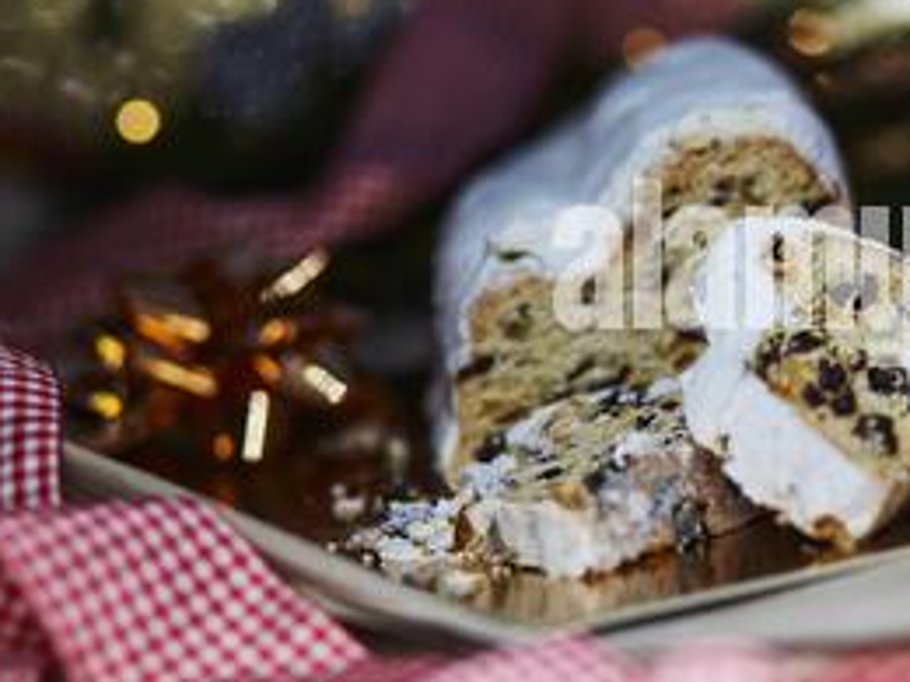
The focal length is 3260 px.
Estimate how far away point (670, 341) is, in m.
0.861
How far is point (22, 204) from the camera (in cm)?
110.2
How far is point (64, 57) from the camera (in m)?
1.025
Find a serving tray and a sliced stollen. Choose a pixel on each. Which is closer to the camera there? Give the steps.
Serving tray: pixel (673, 575), depth ≈ 76.2 cm
Sliced stollen: pixel (614, 236), depth ≈ 87.0 cm
Compare the depths: 76.2 < 87.0
Closer: serving tray
